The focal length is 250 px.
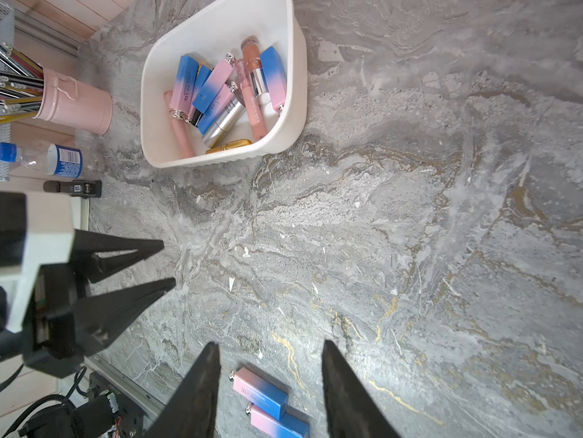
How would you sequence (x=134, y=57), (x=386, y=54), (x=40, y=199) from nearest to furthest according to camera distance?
(x=40, y=199) < (x=386, y=54) < (x=134, y=57)

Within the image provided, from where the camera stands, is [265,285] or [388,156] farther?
[265,285]

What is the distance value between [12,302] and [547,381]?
36.8 centimetres

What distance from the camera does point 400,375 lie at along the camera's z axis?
0.24 meters

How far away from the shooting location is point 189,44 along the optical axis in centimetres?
33.2

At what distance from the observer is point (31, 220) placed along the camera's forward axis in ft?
0.38

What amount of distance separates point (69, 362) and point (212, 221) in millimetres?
222

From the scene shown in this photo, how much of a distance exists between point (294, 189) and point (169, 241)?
0.812 ft

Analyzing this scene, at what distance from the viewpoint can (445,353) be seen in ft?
0.75

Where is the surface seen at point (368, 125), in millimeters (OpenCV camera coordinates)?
(78, -90, 258)

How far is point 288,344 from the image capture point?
0.984 ft

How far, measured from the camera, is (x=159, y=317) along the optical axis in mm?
417

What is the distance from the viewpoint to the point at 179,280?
39.3 cm

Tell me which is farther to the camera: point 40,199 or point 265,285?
point 265,285

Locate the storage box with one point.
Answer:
(219, 160)

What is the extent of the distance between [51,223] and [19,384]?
0.83 meters

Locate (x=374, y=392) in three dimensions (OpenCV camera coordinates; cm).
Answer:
(8.2, 16.2, 25.5)

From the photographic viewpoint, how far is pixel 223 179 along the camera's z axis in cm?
35.0
